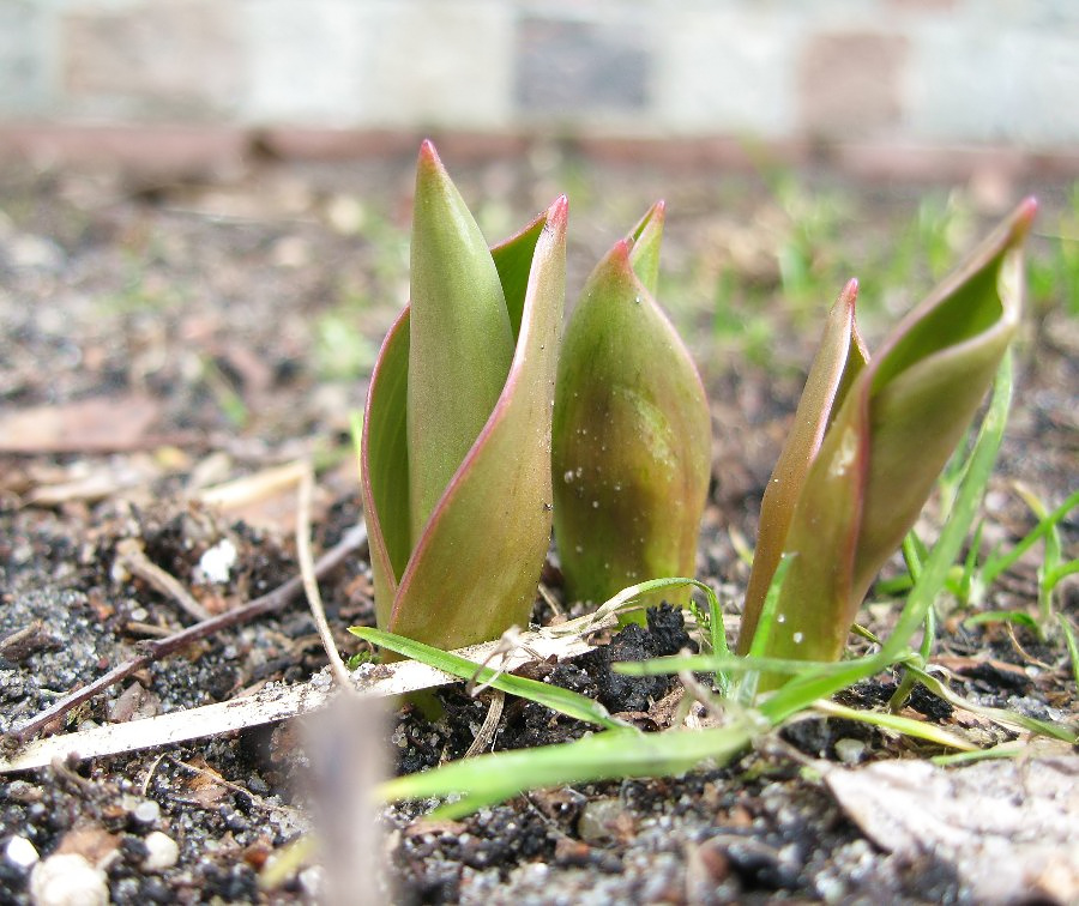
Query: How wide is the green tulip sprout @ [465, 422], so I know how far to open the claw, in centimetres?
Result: 2.4 cm
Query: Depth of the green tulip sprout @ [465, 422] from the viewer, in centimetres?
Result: 22.2 cm
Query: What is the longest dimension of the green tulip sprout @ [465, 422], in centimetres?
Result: 6.4 cm
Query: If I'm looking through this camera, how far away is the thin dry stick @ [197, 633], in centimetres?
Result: 26.0 cm
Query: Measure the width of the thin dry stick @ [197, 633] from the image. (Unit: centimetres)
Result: 0.2 cm
